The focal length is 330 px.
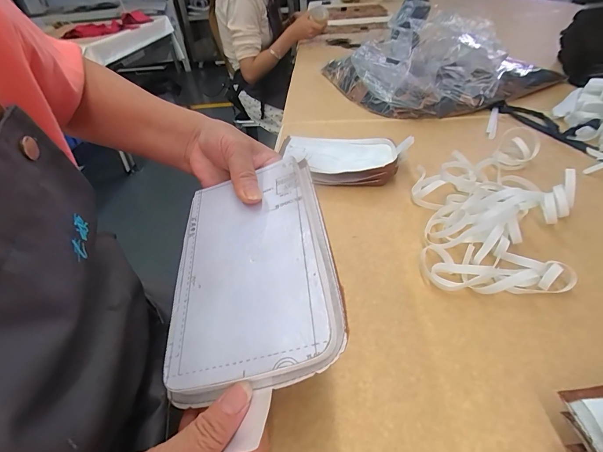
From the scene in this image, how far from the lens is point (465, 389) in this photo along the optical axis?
10.40 inches

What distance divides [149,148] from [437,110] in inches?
21.58

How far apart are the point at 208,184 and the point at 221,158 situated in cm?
3.6

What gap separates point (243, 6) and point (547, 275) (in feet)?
4.16

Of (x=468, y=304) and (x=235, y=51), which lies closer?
(x=468, y=304)

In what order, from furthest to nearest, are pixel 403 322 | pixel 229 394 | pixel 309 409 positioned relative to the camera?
pixel 403 322 → pixel 309 409 → pixel 229 394

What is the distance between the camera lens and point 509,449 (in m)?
0.23

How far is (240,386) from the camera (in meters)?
0.20

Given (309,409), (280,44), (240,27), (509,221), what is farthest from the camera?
(280,44)

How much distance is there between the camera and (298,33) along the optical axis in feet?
4.24

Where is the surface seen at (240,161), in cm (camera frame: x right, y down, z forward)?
(-5.3, -5.6, 29.2)

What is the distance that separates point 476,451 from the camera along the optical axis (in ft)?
0.76

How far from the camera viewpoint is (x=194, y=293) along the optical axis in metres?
0.25

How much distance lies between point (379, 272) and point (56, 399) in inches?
11.33

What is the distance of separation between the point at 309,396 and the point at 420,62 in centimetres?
79.2

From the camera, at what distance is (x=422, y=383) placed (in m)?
0.27

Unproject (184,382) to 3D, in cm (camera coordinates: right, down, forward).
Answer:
(-7.5, 10.1, 21.5)

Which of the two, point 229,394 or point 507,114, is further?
point 507,114

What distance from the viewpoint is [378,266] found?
1.220ft

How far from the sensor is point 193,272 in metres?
0.26

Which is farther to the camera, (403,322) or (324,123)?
(324,123)

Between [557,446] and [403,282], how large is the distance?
16.7 cm

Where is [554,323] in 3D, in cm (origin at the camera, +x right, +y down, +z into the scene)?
(22.8, 8.8, 30.3)
